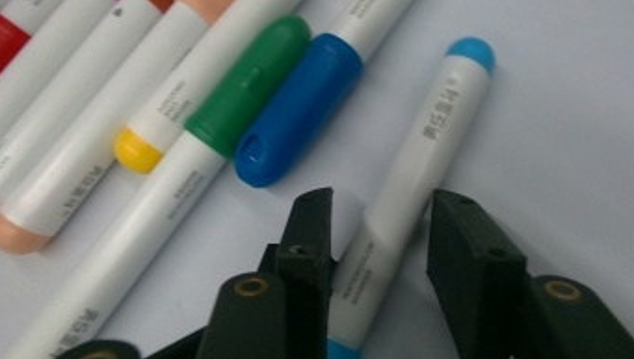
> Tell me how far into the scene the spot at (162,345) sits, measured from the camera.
11.3 cm
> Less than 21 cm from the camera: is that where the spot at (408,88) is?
Yes
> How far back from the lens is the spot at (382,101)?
12.2 cm
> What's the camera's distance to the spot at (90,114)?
12.2 cm
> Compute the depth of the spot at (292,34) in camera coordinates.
11.8 cm
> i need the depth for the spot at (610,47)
11.5 cm
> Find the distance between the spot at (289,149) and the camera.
11.0 cm
